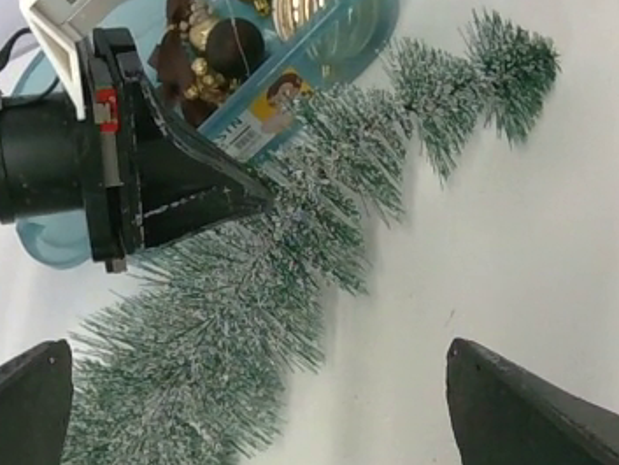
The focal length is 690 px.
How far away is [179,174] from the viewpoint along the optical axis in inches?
13.18

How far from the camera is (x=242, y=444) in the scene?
41.7 centimetres

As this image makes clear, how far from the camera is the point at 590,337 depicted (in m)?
0.356

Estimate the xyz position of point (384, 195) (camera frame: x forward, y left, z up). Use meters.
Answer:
(0.448, -0.048, 0.023)

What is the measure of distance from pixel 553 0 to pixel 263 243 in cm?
23.7

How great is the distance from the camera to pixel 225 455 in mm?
420

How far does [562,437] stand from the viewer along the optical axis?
9.3 centimetres

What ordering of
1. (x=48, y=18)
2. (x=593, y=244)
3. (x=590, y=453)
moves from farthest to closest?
(x=593, y=244) → (x=48, y=18) → (x=590, y=453)

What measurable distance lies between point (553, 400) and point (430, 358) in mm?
297

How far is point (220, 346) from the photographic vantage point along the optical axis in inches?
15.46

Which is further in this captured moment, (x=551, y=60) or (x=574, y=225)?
(x=551, y=60)

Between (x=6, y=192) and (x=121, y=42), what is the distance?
0.084 meters

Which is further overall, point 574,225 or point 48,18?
point 574,225

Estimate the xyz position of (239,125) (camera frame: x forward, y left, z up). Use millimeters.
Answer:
(470, 48, 72)

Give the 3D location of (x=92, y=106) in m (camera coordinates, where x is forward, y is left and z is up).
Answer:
(0.278, 0.089, 0.051)

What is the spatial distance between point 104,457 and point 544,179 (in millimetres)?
302

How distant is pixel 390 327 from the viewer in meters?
0.418

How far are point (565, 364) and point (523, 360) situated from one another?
0.021 meters

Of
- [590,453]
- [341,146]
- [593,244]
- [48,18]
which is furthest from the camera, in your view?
[341,146]

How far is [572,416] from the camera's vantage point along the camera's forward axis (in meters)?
0.100

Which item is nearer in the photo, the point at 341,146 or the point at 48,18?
the point at 48,18

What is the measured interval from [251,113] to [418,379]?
207mm

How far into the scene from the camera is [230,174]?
1.154 feet
